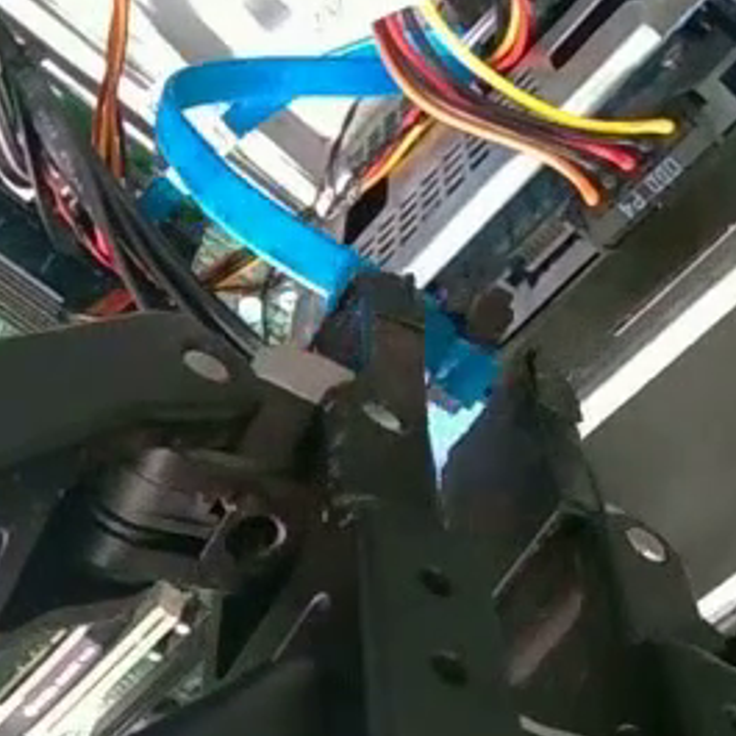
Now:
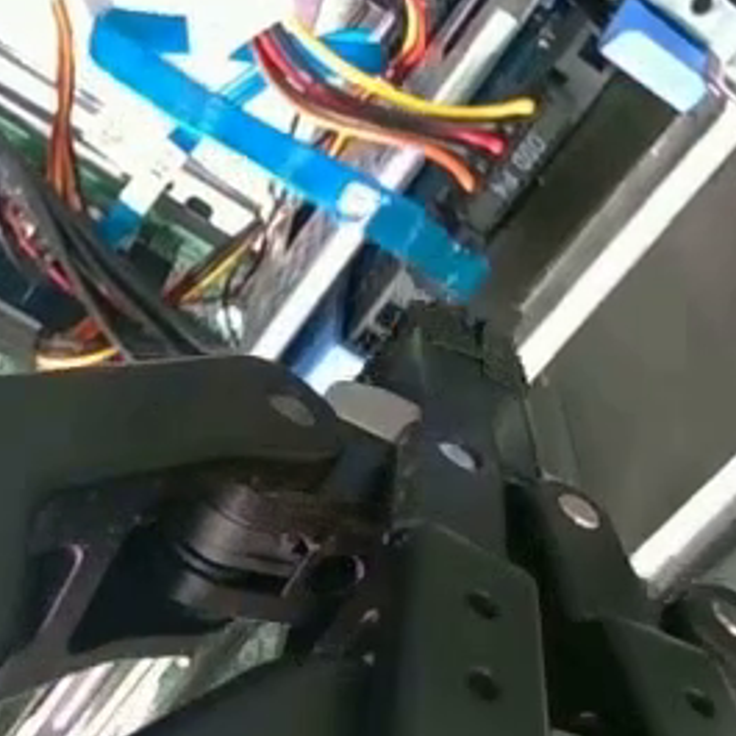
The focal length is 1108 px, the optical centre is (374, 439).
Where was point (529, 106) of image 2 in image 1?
[666, 127]
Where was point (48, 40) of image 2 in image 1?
[102, 1]
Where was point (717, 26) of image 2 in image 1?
out of view
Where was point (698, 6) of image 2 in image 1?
out of view
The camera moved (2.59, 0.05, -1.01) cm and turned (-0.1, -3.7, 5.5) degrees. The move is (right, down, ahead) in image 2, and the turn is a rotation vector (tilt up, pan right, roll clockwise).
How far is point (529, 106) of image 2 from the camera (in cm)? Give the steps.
In image 1: (666, 127)
Lens distortion: small
With the camera's turn undone = (666, 127) rotated by (0.1, 3.7, -5.5) degrees = (712, 89)
Disparity in x = 712 - 529 = 183 px
Pixels from centre = 712 - 374 = 338 px
Depth = (focal length * move right - pixels from centre * move ahead) / disparity = (1108 * 2.59 - 338 * (-1.01)) / 183 = (2869.72 - (-341.38)) / 183 = 3211.1 / 183 = 17.5 cm
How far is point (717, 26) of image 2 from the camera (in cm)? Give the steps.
In image 1: out of view, so can't triangulate
Depth by eye ~ 16.5 cm
